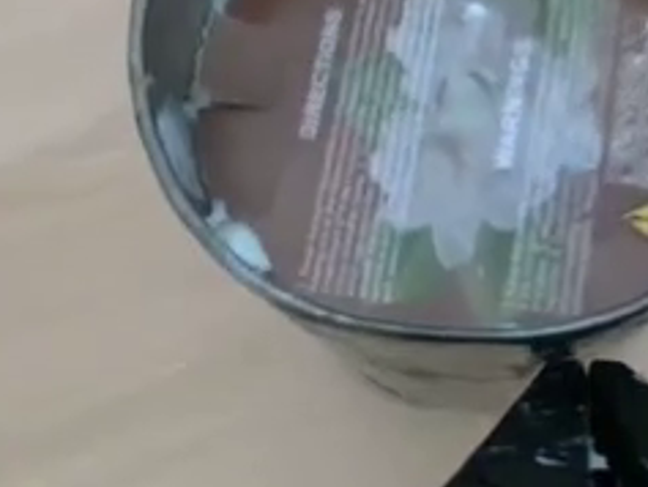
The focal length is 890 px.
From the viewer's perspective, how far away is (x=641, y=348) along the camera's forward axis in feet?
0.565

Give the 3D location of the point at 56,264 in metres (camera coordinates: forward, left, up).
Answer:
(0.358, 0.098, -0.008)

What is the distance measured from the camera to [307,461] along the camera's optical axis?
32.3 centimetres

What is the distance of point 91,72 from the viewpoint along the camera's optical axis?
1.238 ft

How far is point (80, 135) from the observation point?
37.0 centimetres

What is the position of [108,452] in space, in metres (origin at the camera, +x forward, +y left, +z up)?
(0.336, 0.075, -0.075)

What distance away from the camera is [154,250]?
35.3cm

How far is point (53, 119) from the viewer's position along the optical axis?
1.228 feet

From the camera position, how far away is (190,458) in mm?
330

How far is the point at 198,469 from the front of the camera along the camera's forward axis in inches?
12.94

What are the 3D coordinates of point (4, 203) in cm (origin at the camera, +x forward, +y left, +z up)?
(36.8, 11.9, 1.5)

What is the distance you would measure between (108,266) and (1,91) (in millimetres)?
87

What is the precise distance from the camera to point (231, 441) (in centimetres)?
32.9
